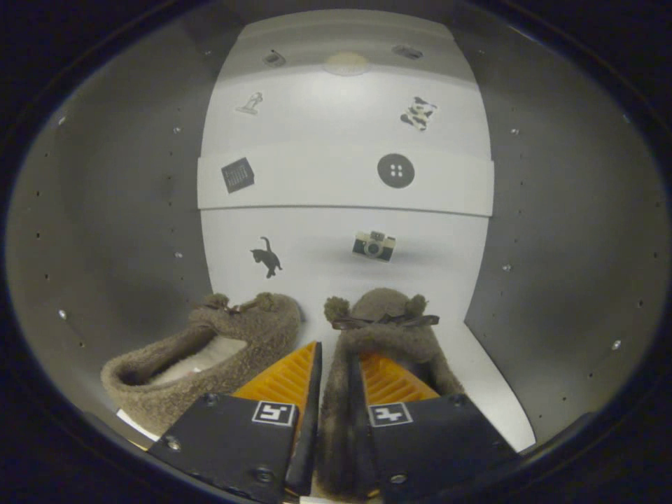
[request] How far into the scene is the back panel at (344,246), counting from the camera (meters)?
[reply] 0.247
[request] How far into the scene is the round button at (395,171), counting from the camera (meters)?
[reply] 0.219
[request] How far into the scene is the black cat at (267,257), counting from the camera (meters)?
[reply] 0.258
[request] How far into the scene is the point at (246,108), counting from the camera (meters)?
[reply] 0.206
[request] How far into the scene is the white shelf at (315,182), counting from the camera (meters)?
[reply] 0.229
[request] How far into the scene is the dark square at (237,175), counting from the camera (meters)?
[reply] 0.230
